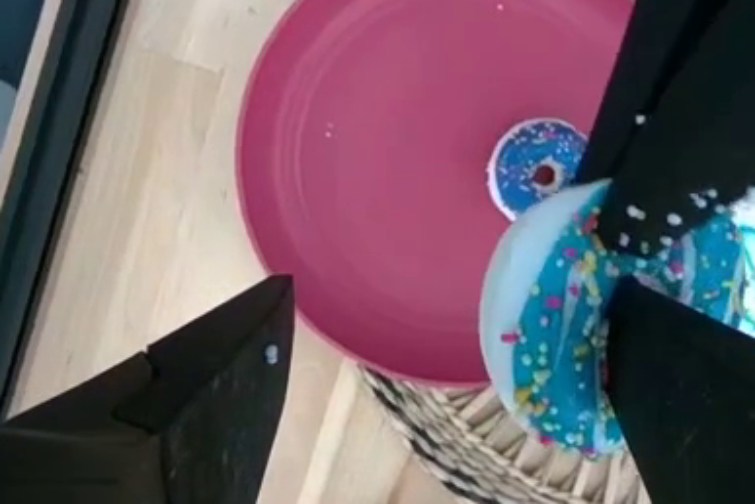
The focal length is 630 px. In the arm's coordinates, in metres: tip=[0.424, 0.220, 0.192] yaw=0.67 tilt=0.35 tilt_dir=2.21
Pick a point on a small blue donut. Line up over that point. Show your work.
Small blue donut: pixel (541, 167)
Going straight down, the gripper lands at: (412, 236)
Gap right in the picture ≈ 0.056 m
Gap up in the picture ≈ 0.031 m
Picture right, in the arm's axes = (cos(yaw), sin(yaw)) = (cos(0.67), sin(0.67)) = (0.784, 0.621)
Picture up, in the arm's axes = (-sin(yaw), cos(yaw)) = (-0.621, 0.784)
Move = gap right × picture right + gap up × picture up = 0.056 × (0.784, 0.621) + 0.031 × (-0.621, 0.784) = (0.025, 0.059) m
New position = tip + move = (0.424, 0.220) + (0.025, 0.059) = (0.449, 0.279) m
Distance to move = √(0.025² + 0.059²) = 0.064 m
Lined up already (within 0.02 m)? 0.064 ≥ 0.02, so no
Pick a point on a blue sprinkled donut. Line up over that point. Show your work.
Blue sprinkled donut: pixel (560, 331)
Going straight down, the gripper lands at: (412, 236)
Gap right in the picture ≈ 0.017 m
Gap up in the picture ≈ -0.003 m
Picture right, in the arm's axes = (cos(yaw), sin(yaw)) = (cos(0.67), sin(0.67)) = (0.784, 0.621)
Picture up, in the arm's axes = (-sin(yaw), cos(yaw)) = (-0.621, 0.784)
Move = gap right × picture right + gap up × picture up = 0.017 × (0.784, 0.621) + (-0.003) × (-0.621, 0.784) = (0.015, 0.008) m
New position = tip + move = (0.424, 0.220) + (0.015, 0.008) = (0.439, 0.228) m
Distance to move = √(0.015² + 0.008²) = 0.017 m
Lined up already (within 0.02 m)? 0.017 < 0.02, so yes
